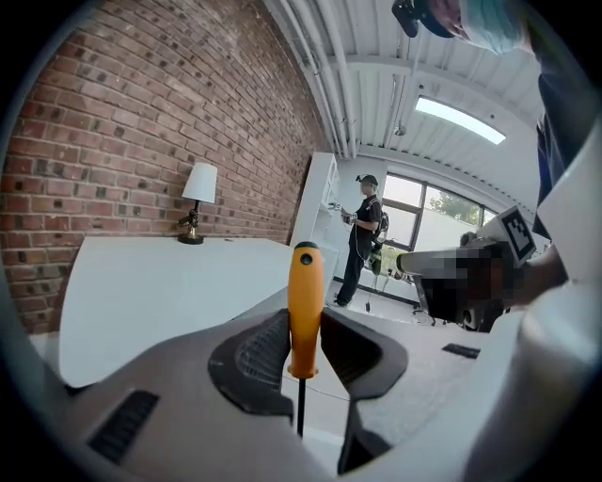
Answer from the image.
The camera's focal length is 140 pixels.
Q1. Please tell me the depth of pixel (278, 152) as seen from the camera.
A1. Roughly 119.9 cm from the viewpoint.

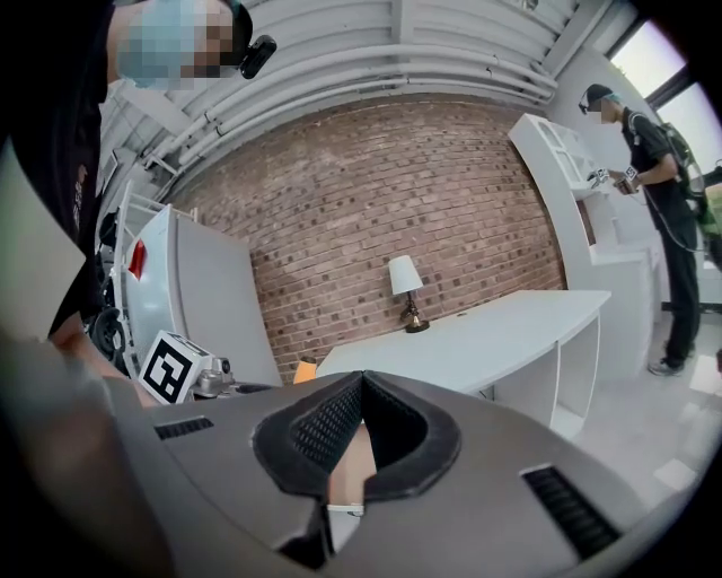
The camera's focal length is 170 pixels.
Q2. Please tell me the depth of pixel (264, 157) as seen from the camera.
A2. Roughly 106.3 cm from the viewpoint.

